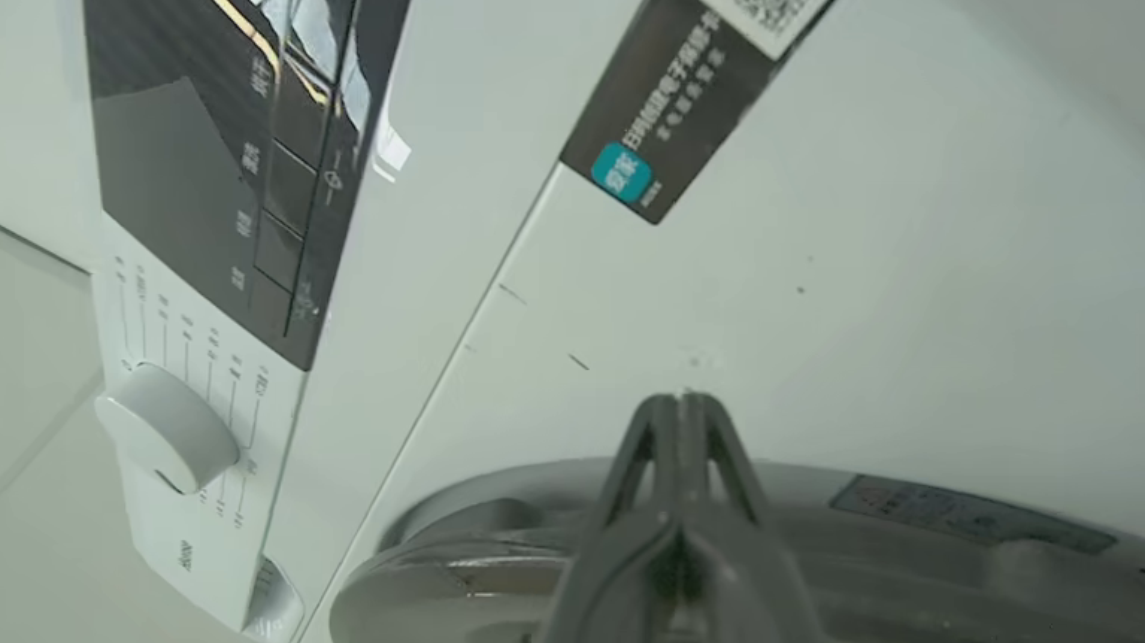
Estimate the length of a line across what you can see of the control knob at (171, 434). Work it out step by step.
Physical size ≈ 5.2 cm
Edges: (124, 380), (211, 481)
Size in the image = √((211 − 124)² + (481 − 380)²) = 133 px
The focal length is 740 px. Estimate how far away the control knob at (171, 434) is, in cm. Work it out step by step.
Depth = focal length × physical size ÷ size in the image = 740 × 5.2 ÷ 133 = 28.9 cm
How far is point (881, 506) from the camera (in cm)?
21.4
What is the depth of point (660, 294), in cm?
18.5
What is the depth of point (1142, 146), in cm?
13.7
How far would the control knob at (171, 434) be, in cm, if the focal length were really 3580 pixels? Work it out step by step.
Depth = focal length × physical size ÷ size in the image = 3580 × 5.2 ÷ 133 = 140.0 cm
